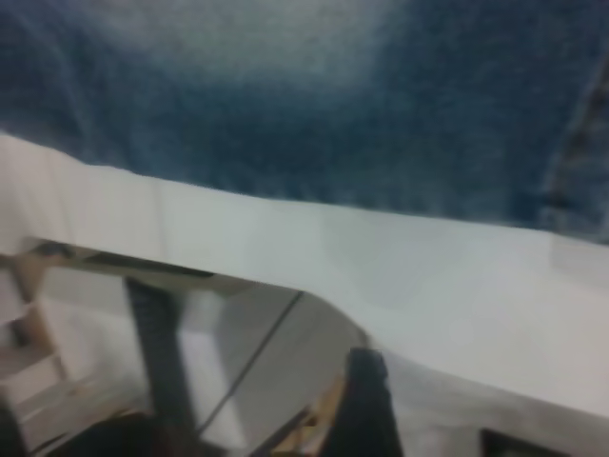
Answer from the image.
Is the separation between pixel (325,213) and the camera under 170 mm?
Answer: No.
Which is closer to where the photo was taken from, pixel (411,223) or pixel (118,90)? Use a full sentence.
Answer: In this photo, of pixel (411,223) and pixel (118,90), the one closer to the camera is pixel (411,223).
how far away is pixel (536,105) from the camera in this shot
Use a full sentence.
Answer: The distance between the camera and pixel (536,105) comes out to 179 mm.
Checking: how far is pixel (306,231) from my camera right now? Use a full sentence.
Answer: Relative to the camera, pixel (306,231) sits at a depth of 269 mm.
